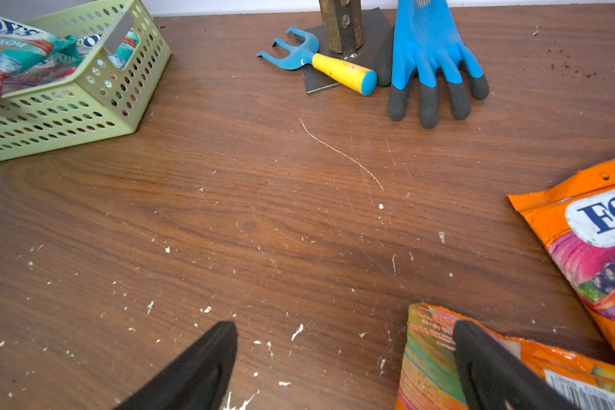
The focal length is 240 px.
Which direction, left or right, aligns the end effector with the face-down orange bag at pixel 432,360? right
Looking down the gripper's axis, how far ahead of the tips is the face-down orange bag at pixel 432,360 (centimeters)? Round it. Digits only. 3
